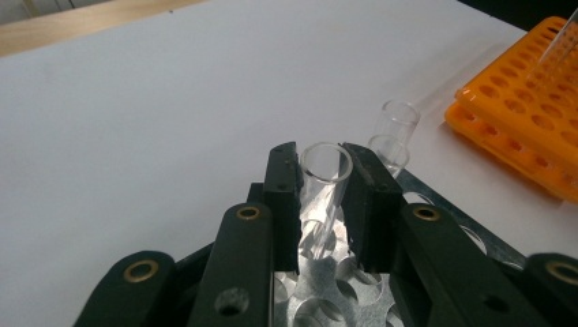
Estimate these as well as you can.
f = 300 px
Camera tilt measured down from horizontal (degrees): 52
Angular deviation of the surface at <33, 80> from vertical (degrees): 90
